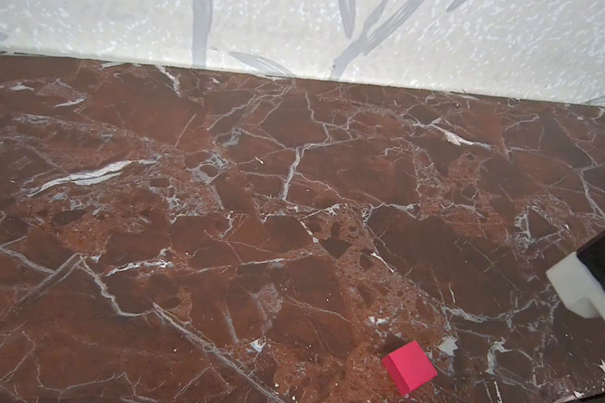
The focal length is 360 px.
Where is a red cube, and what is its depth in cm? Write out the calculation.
Position in the image: (411, 369)
Edges: (392, 378), (426, 356)
Size in the image = sqrt((426 - 392)**2 + (378 - 356)**2) = 40 px
Real size ~ 3.4 cm
Distance from the camera = focal length * real size / size in the image = 360 * 3.4 / 40 = 30.6 cm
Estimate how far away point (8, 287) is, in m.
0.290
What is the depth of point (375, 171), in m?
0.434
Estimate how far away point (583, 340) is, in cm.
35.2
